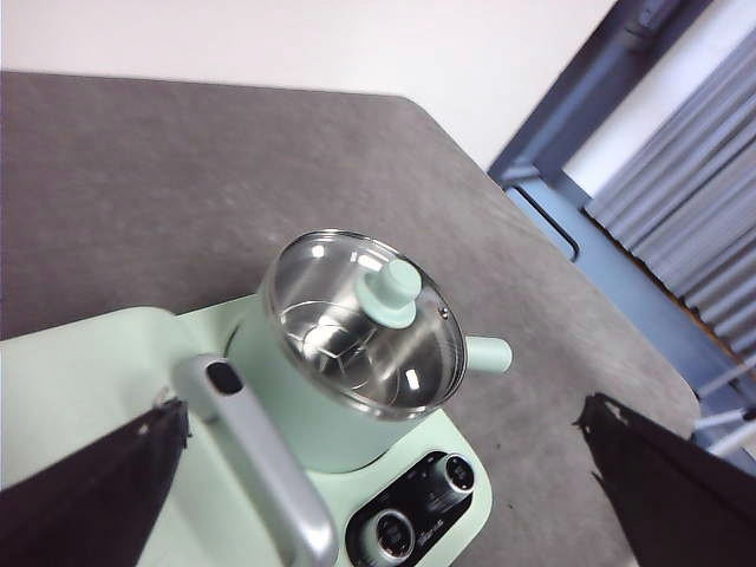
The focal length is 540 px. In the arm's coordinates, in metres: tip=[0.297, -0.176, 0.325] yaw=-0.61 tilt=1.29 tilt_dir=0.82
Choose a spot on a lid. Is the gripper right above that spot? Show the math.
Lid: pixel (376, 353)
Going straight down, the gripper lands: below the image
Error right in the image ≈ 0.073 m
Error up in the image ≈ 0.202 m
Image right, in the arm's axes = (cos(yaw), sin(yaw)) = (cos(-0.61), sin(-0.61)) = (0.820, -0.573)
Image up, in the arm's axes = (-sin(yaw), cos(yaw)) = (0.573, 0.820)
Move = error right * image right + error up * image up = 0.073 * (0.820, -0.573) + 0.202 * (0.573, 0.820) = (0.176, 0.124) m
Goal = tip + move = (0.297, -0.176) + (0.176, 0.124) = (0.473, -0.052) m
Length of the move = sqrt(0.176^2 + 0.124^2) = 0.215 m
Lined up (within 0.02 m)? 0.215 >= 0.02, so no
